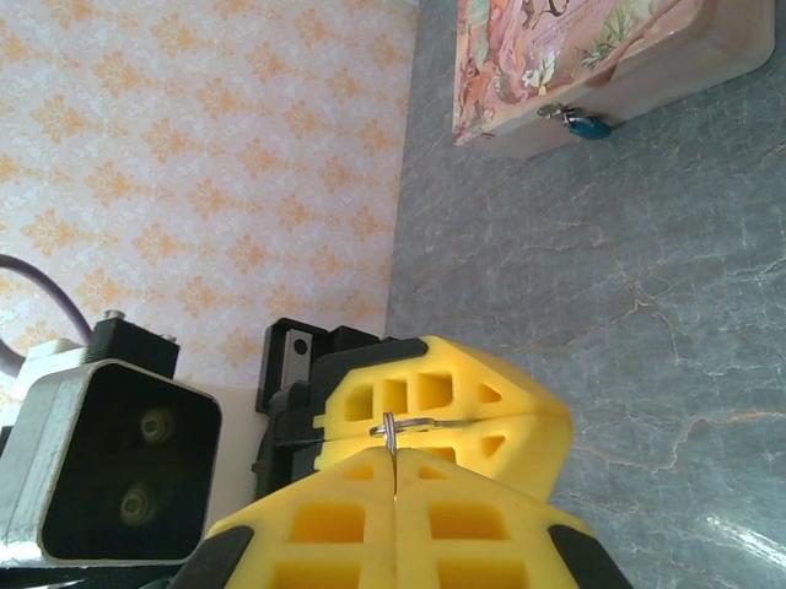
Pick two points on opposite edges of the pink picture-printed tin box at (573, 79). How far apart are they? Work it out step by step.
Actual size ≈ 23.4 cm
Edges: (455, 79), (730, 79)
Size in the image = 730 − 455 = 275 px
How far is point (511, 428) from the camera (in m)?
0.111
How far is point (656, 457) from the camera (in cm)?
35.7
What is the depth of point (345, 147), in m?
0.775
